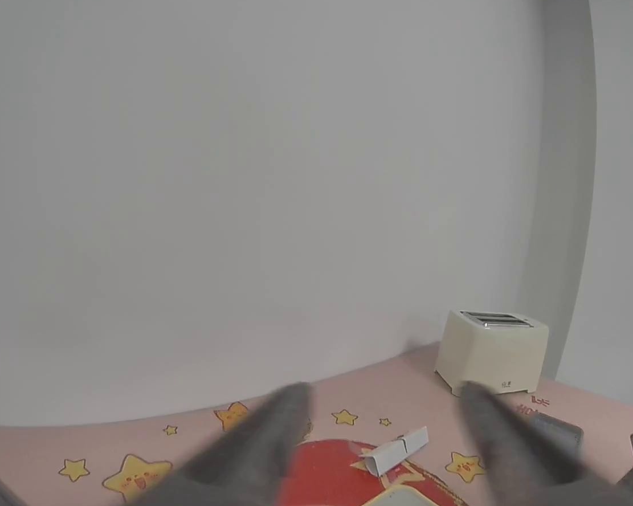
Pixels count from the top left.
1. Check which of the cream toaster at (493, 352) and pixel (276, 135) is farther from the camera.
A) the cream toaster at (493, 352)
B) pixel (276, 135)
A) the cream toaster at (493, 352)
2. In three-dimensional space, how far apart are the cream toaster at (493, 352) and pixel (405, 134)?
A) 47.8cm
B) 88.6cm
A) 47.8cm
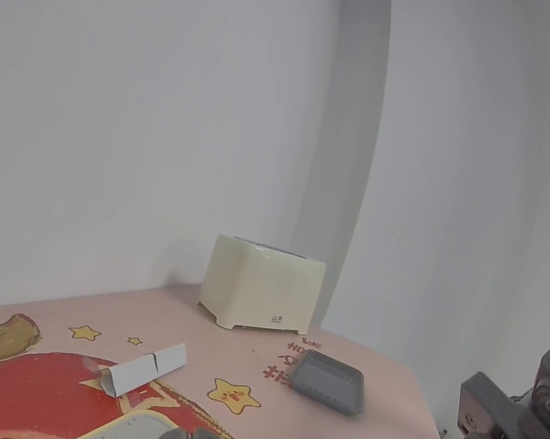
3. Check which of pixel (8, 158) and the toaster at (262, 282) is farther from the camera.
A) pixel (8, 158)
B) the toaster at (262, 282)
B) the toaster at (262, 282)
4. In three-dimensional space, how far apart are the toaster at (262, 282) and pixel (250, 178)?
A) 25.3cm
B) 13.2cm
C) 48.5cm
C) 48.5cm
